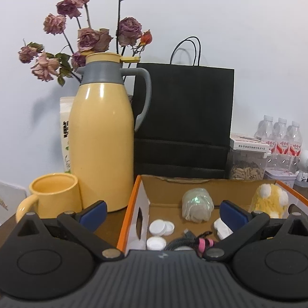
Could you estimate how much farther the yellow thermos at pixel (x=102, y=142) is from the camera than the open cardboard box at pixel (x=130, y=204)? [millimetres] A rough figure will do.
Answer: approximately 65 millimetres
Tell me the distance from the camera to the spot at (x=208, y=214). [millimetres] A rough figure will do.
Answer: approximately 294 millimetres
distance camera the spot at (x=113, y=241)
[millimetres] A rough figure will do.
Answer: approximately 252 millimetres
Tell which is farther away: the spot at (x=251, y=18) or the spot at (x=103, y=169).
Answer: the spot at (x=251, y=18)
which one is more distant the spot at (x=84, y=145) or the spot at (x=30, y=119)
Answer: the spot at (x=30, y=119)
